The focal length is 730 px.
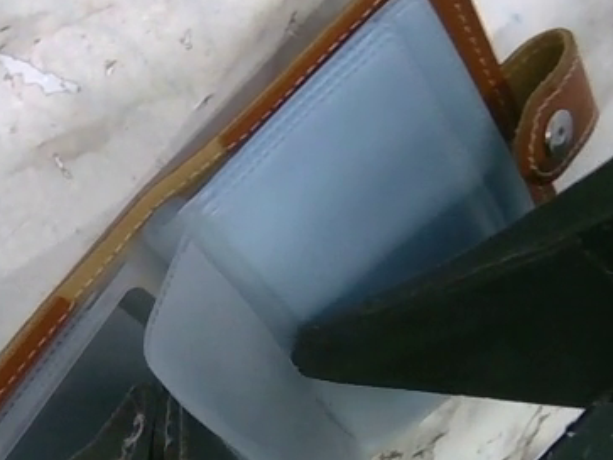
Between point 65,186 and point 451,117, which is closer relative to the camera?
point 65,186

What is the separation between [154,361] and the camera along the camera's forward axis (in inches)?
5.25

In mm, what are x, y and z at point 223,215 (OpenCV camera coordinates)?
(-17, -3, 146)

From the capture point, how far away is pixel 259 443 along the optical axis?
15.5 centimetres

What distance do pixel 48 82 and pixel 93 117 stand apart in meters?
0.01

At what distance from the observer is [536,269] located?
0.469 feet

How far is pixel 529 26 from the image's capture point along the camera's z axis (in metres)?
0.20

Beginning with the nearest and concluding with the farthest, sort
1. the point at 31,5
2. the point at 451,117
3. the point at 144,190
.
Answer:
the point at 31,5 → the point at 144,190 → the point at 451,117

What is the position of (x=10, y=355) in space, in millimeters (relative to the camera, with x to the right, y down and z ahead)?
(-57, 24, 132)

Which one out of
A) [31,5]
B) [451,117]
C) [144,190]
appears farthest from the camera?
[451,117]

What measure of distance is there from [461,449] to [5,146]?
0.17 metres

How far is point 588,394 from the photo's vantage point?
0.17 metres

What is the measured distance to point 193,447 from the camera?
10.1 cm

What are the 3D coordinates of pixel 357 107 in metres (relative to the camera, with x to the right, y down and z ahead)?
(0.009, -0.024, 0.154)

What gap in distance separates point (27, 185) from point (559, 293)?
0.10 m

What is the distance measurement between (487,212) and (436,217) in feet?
0.04

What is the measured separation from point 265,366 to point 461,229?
56 mm

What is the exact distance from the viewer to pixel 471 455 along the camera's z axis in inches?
9.30

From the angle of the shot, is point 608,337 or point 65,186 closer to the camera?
point 65,186

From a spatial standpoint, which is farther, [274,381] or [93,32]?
[274,381]

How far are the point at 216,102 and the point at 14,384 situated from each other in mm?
69

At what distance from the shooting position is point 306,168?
15.2 centimetres

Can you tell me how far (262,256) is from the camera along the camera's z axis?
0.502 feet
